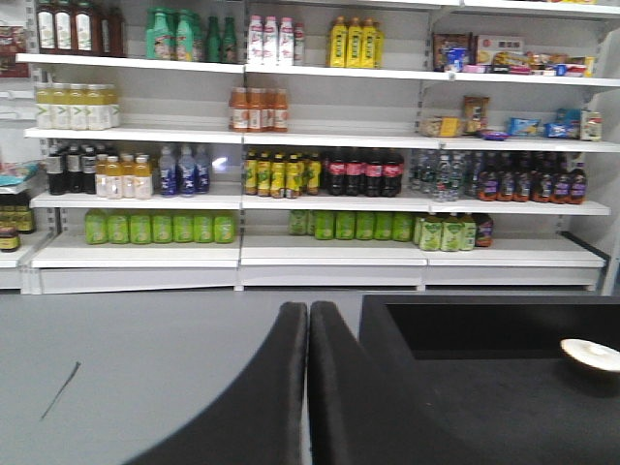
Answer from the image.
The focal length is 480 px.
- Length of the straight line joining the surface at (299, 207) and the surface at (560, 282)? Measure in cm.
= 137
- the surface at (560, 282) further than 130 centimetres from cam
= yes
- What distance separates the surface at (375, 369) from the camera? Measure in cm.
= 9
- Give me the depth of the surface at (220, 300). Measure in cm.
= 217
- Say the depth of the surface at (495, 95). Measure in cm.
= 248
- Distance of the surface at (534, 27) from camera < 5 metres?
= yes
